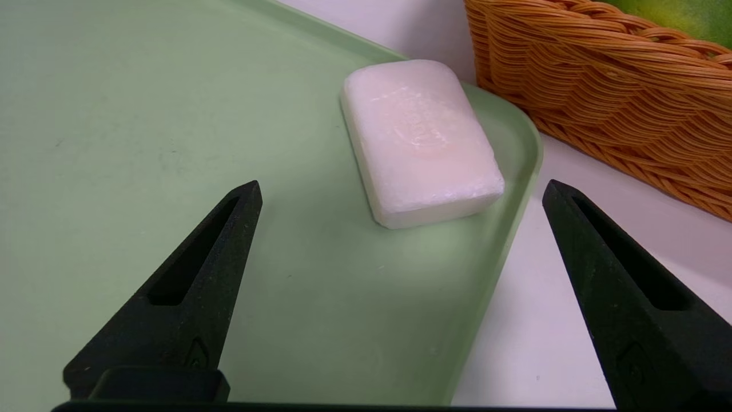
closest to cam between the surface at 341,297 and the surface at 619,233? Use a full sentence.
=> Measured from the camera, the closer of the surface at 341,297 and the surface at 619,233 is the surface at 619,233.
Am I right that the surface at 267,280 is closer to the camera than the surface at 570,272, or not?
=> Nope
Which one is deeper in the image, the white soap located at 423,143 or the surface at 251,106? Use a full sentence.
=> Of the surface at 251,106 and the white soap located at 423,143, the one farther from the camera is the surface at 251,106.
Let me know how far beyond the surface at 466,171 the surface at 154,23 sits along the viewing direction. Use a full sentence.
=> The surface at 154,23 sits deeper in the scene than the surface at 466,171, by 70 mm.
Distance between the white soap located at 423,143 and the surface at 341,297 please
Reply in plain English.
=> Straight-line distance, the white soap located at 423,143 to the surface at 341,297: 78 mm.
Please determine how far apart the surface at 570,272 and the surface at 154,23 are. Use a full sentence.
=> Measured in 3D, the distance from the surface at 570,272 to the surface at 154,23 is 269 mm.
